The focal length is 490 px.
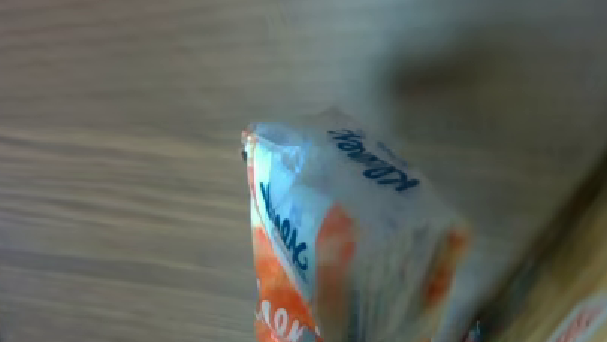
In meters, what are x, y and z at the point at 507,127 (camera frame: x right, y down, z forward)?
(0.080, -0.017, 0.184)

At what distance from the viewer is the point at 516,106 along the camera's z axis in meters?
0.181

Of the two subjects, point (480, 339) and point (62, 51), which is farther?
point (62, 51)

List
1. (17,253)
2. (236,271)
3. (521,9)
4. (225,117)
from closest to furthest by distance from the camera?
(521,9)
(225,117)
(236,271)
(17,253)

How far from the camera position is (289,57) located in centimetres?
20.2

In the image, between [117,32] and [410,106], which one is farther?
[117,32]

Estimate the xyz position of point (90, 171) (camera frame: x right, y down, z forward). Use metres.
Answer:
(-0.104, 0.000, 0.251)

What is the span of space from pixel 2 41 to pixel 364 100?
170 millimetres

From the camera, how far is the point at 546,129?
0.591 ft

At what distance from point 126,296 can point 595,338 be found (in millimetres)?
231

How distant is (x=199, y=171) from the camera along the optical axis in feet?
0.763

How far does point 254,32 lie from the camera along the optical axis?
0.665 ft

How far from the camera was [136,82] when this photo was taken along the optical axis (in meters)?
0.227

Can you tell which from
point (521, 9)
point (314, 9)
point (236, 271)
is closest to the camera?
point (521, 9)

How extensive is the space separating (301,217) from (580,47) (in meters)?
0.137

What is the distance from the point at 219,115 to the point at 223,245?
0.214 ft

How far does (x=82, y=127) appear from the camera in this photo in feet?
0.799

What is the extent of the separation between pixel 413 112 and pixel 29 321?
26.2 centimetres

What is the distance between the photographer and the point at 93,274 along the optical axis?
0.275 m

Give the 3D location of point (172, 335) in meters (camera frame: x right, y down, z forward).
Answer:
(-0.072, 0.092, 0.274)

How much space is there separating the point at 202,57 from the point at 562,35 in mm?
143

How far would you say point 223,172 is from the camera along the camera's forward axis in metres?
0.229

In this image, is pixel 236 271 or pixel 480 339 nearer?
pixel 480 339
